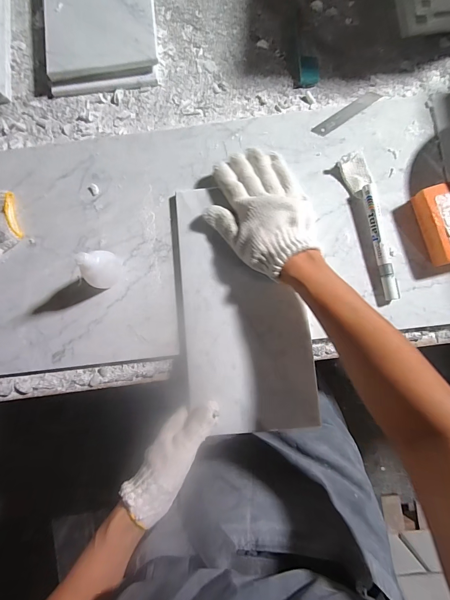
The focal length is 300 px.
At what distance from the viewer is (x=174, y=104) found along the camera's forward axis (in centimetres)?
42.7

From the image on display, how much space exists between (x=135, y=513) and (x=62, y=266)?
0.990 feet

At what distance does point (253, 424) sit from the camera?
13.71 inches

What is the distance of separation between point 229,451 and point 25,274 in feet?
1.173

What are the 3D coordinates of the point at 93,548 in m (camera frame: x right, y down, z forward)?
(-0.129, 0.243, 0.294)

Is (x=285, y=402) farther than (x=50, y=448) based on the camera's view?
No

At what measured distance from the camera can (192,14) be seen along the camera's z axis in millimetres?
447

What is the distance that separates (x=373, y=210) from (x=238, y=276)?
18.7 cm

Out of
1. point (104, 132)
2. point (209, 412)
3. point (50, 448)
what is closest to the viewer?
point (209, 412)

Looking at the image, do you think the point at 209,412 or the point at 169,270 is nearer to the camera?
the point at 209,412

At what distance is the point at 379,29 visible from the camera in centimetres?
43.4

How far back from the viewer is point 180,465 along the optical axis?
0.314 m

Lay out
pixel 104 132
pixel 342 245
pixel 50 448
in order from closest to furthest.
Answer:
pixel 342 245 < pixel 104 132 < pixel 50 448

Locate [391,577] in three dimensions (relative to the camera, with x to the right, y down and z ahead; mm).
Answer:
(168, 280, 303)

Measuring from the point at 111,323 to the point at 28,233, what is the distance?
0.169m

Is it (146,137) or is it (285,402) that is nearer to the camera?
(285,402)

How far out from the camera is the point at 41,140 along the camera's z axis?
43.1cm

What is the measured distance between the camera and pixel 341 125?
403mm

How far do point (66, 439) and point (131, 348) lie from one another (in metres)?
1.169

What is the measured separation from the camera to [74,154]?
1.350 ft

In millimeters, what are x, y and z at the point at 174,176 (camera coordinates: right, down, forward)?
(-68, -166, 402)

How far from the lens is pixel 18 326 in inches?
15.20

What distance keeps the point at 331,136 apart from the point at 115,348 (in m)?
0.397
